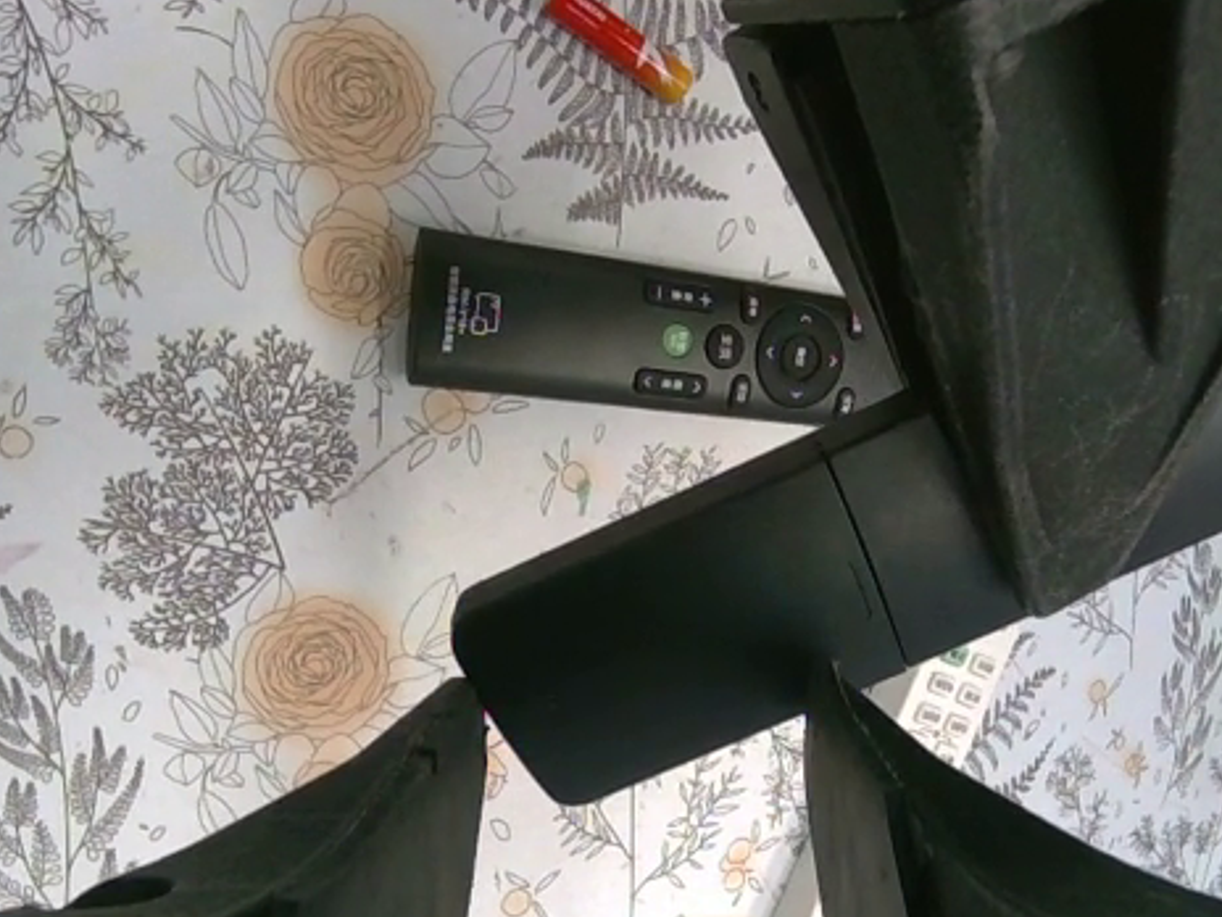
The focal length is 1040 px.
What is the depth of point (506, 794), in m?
0.309
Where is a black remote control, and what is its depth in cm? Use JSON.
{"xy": [506, 314], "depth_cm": 26.7}
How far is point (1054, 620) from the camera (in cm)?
38.3
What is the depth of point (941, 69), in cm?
8.5
